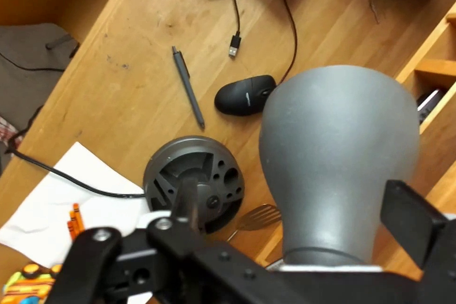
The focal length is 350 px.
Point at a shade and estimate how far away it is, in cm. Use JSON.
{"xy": [339, 133], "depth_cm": 22.1}
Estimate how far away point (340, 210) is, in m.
0.213
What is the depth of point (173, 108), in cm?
56.2
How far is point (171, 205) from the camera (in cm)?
54.3
